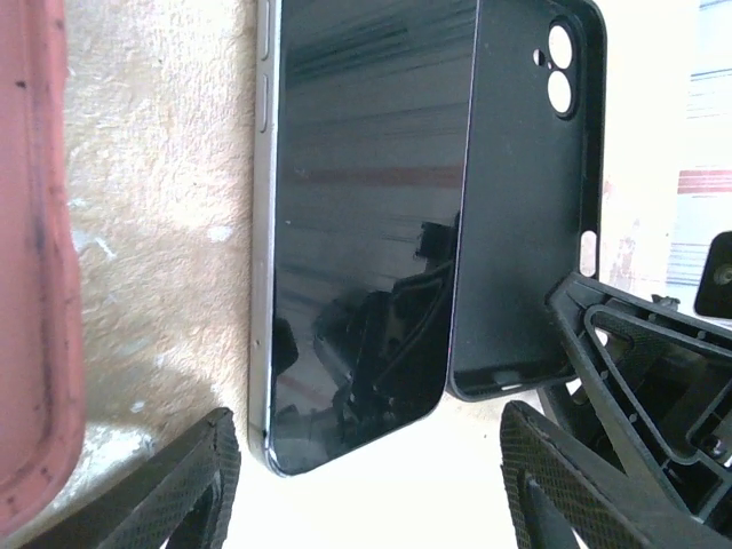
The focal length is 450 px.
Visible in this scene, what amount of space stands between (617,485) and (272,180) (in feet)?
0.261

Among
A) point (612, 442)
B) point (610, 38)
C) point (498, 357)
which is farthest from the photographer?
point (610, 38)

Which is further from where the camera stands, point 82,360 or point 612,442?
point 612,442

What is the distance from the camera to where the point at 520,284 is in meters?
0.184

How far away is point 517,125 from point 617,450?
0.124 metres

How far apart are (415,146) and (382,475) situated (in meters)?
0.102

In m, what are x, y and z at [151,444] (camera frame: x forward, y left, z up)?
(0.086, 0.041, -0.034)

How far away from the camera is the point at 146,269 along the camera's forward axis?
0.082 metres

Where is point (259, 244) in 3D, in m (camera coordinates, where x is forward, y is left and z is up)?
(0.096, 0.022, 0.006)

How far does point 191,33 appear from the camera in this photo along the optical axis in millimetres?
83

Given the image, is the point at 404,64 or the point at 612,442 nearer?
the point at 404,64

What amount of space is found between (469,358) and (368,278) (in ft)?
0.226

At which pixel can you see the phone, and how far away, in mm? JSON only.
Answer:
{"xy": [355, 229], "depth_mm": 112}

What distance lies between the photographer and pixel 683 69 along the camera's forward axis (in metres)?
0.415

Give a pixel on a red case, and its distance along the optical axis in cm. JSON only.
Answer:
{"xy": [34, 263], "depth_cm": 6.7}

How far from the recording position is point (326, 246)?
4.16 inches

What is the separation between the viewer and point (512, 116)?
0.167 metres

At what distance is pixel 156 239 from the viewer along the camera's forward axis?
8.3 cm

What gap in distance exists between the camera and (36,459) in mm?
70
